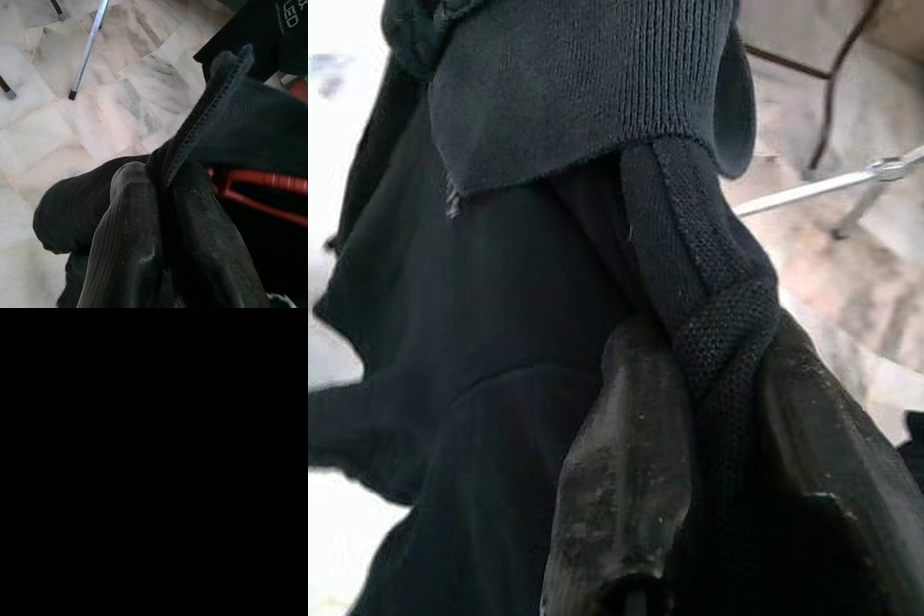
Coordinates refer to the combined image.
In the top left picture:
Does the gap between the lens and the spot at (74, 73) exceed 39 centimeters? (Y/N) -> Y.
